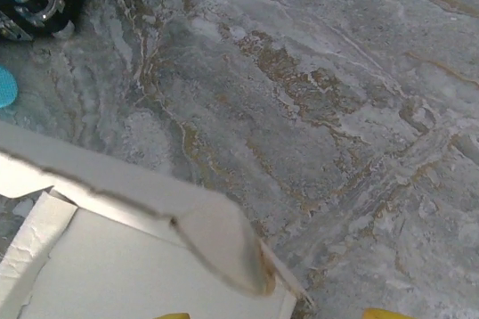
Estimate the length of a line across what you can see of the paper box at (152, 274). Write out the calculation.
Physical span ≈ 20.5 cm
Opposite edges: (8, 249), (296, 300)
Span in the image = sqrt((296 - 8)^2 + (300 - 249)^2) = 292 px
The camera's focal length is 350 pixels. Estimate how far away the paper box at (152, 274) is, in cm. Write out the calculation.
Distance = focal length * physical span / span in the image = 350 * 20.5 / 292 = 24.6 cm
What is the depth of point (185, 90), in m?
0.293
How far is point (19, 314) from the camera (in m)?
0.261
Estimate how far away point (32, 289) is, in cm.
26.6
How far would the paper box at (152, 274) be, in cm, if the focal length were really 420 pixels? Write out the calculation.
Distance = focal length * physical span / span in the image = 420 * 20.5 / 292 = 29.5 cm
